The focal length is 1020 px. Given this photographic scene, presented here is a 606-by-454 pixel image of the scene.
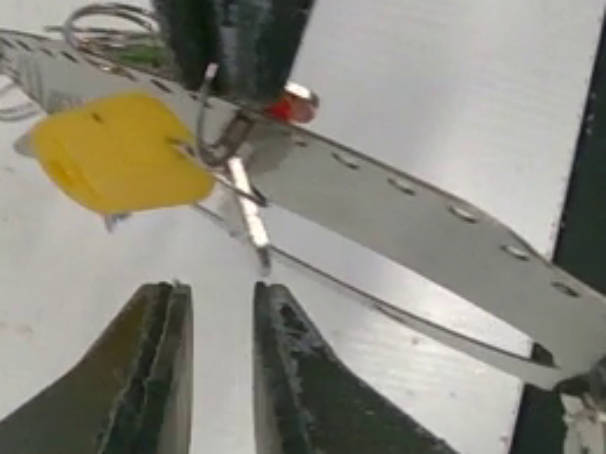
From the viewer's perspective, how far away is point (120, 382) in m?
0.102

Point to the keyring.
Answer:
(418, 231)

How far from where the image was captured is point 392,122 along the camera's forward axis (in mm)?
386

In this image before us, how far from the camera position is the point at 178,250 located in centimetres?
38.2

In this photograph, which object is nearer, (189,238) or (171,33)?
(171,33)

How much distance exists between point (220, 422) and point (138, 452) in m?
0.287

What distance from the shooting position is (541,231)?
37.4cm

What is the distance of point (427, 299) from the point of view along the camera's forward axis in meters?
0.371

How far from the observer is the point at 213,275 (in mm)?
379

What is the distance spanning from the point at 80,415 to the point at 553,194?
306mm

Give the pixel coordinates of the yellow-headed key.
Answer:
(115, 154)

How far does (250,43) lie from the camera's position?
126 millimetres

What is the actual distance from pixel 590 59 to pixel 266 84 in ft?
0.917

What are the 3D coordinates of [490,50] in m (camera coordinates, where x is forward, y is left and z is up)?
(0.389, -0.071, 0.068)

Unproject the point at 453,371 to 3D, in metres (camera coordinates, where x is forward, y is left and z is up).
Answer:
(0.366, -0.052, -0.051)

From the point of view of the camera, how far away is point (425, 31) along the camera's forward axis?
1.288 ft
